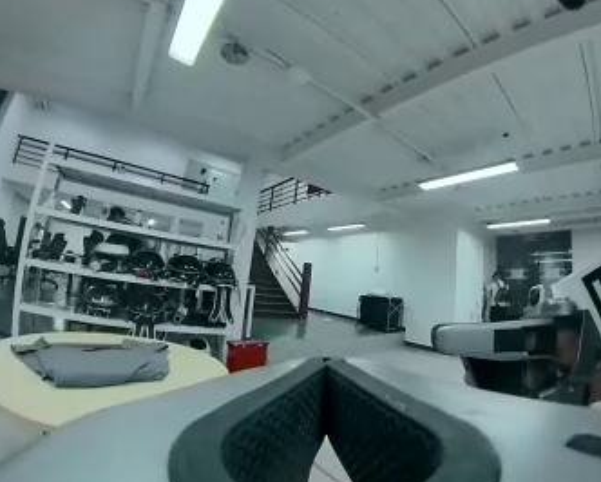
<question>From this vantage point, how far off is the garment at (95,357)? Round it.</question>
<answer>0.9 meters.</answer>
<question>depth from camera for the point at (134,55)
Round it.</question>
<answer>1.9 meters.</answer>
<question>Do you think the point at (214,96) or the point at (554,325) is closer to the camera?</question>
<answer>The point at (554,325).</answer>
<question>Is the point at (467,127) nearer to the camera than the point at (507,24), or the other way round?</question>
<answer>The point at (507,24).</answer>
<question>Estimate the camera's range to the point at (435,38). Round it.</question>
<answer>1.5 meters.</answer>
